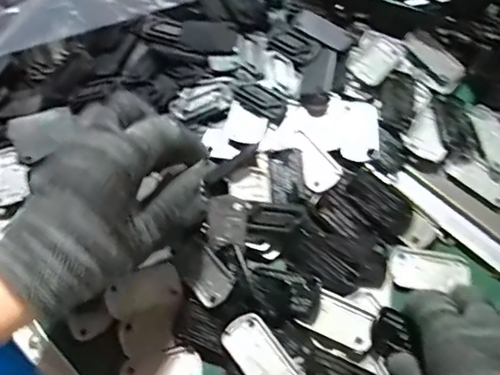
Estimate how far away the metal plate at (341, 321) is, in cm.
33.6
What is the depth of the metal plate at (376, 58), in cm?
42.2
